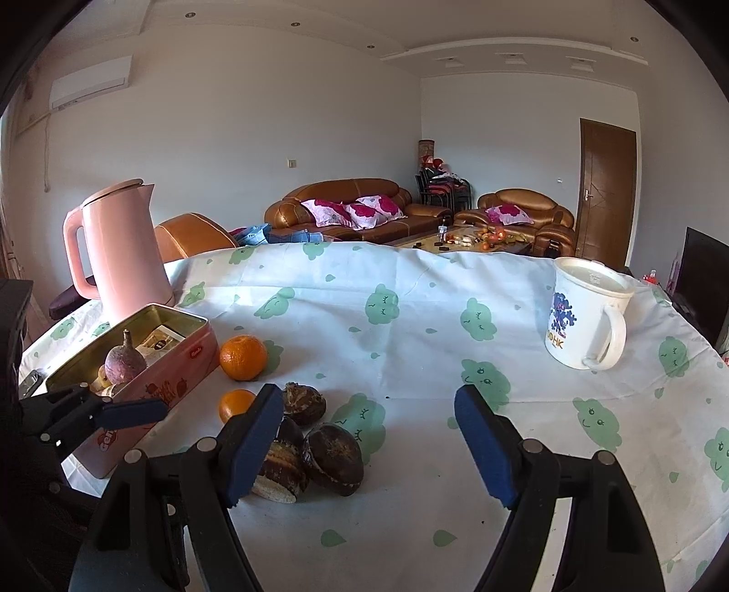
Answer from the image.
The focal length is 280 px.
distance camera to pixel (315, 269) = 40 cm.
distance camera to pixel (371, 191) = 315 cm.
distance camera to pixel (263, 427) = 9 cm.
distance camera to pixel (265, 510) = 13 cm.
